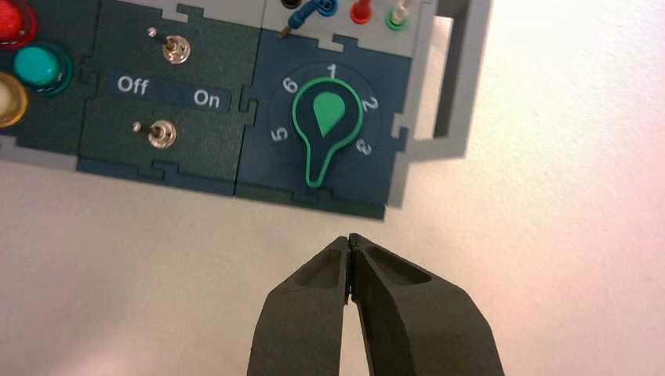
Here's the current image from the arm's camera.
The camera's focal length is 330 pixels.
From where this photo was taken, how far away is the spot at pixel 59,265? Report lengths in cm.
29.4cm
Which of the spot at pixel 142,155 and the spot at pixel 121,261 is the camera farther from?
the spot at pixel 121,261
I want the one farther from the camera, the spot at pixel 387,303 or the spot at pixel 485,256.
the spot at pixel 485,256
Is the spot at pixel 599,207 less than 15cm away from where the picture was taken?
no
